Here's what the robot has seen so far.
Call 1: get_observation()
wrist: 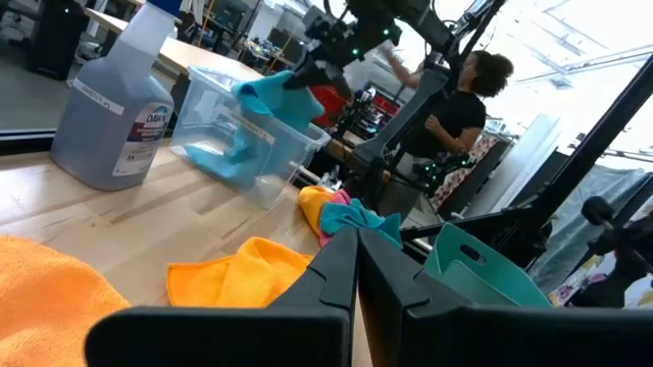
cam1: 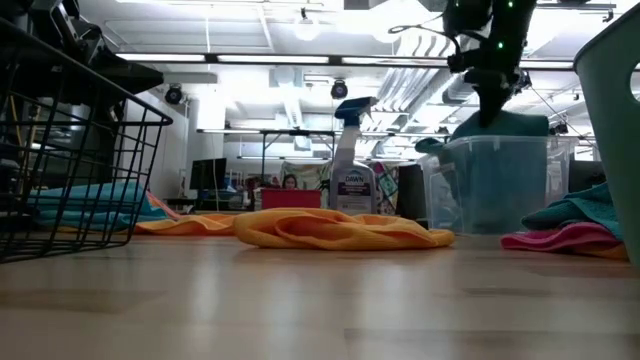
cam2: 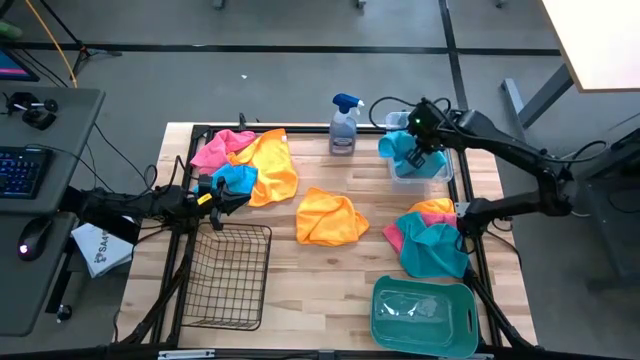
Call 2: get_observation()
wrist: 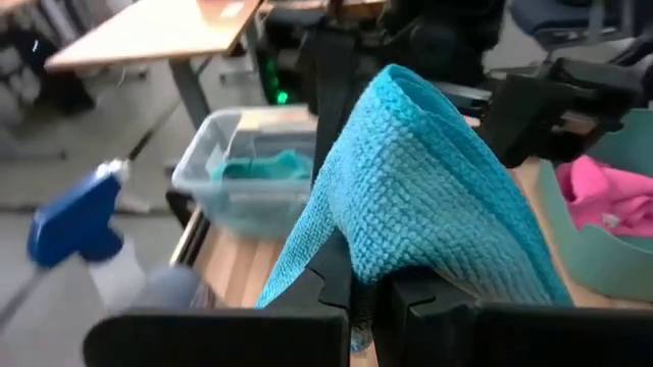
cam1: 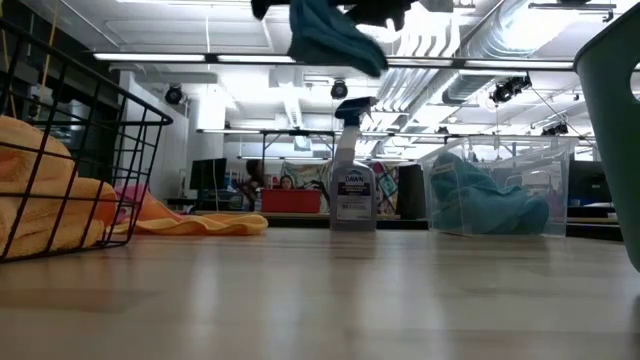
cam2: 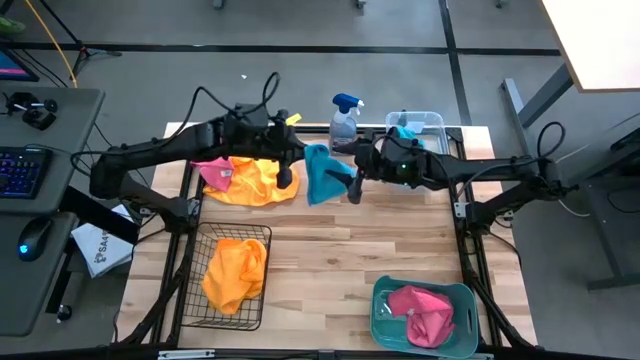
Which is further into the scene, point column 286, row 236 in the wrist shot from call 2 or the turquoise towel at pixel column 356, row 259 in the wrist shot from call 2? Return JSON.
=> {"estimate": "point column 286, row 236 in the wrist shot from call 2"}
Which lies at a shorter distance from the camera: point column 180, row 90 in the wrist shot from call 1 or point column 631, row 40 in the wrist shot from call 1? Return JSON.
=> {"estimate": "point column 180, row 90 in the wrist shot from call 1"}
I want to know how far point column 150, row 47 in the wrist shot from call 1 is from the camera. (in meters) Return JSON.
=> {"estimate_m": 0.362}
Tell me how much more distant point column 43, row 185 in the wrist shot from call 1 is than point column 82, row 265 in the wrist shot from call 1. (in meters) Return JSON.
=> {"estimate_m": 0.083}
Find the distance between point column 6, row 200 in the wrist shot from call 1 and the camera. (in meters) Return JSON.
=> {"estimate_m": 0.304}
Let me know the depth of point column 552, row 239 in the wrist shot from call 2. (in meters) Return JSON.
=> {"estimate_m": 0.465}
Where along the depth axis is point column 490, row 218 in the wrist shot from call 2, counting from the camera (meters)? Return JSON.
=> {"estimate_m": 0.082}
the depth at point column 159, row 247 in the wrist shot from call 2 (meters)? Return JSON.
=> {"estimate_m": 1.692}
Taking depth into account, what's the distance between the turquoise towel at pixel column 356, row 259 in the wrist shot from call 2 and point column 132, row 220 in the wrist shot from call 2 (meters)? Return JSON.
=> {"estimate_m": 2.092}
